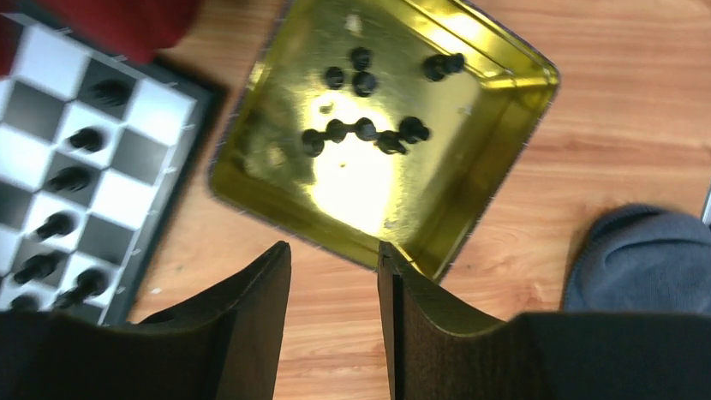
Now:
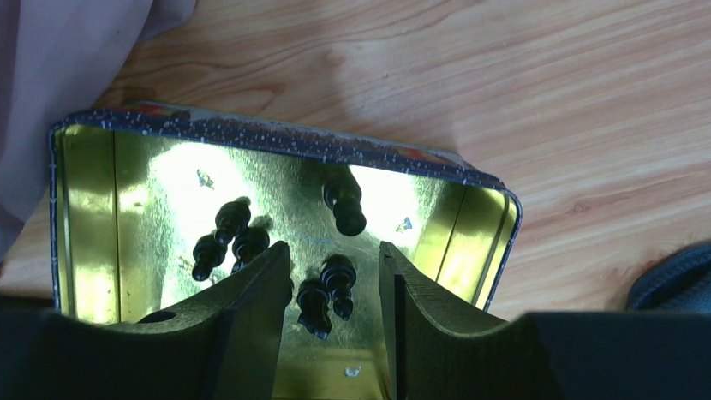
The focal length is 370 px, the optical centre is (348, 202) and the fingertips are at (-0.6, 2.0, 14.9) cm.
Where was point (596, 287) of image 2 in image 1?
[569, 216]
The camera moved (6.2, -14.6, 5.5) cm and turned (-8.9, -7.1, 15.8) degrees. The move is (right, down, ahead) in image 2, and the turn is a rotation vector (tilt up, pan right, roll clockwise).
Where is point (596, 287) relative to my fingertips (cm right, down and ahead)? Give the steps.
In image 1: (569, 216)
Lens distortion: small
With the camera's turn undone = (569, 216) rotated by (8.9, 7.1, -15.8) degrees = (628, 83)
Shift in y = 83 − 287 = -204 px
Pixels from centre = 83 − 202 = -119 px
Depth = (focal length × move down − pixels from centre × move ahead) / shift = (370 × (-14.6) − (-119) × 5.5) / (-204) = (-5402 − (-654.5)) / (-204) = -4747.5 / (-204) = 23.3 cm
Right of the camera ≈ 15.8 cm
Down from the camera ≈ 5.4 cm
Offset = (right, down, depth) − fingertips = (15.8, 5.4, 23.3) − (-0.6, 2.0, 14.9) = (16.4, 3.4, 8.4) cm
Between the fingers? no
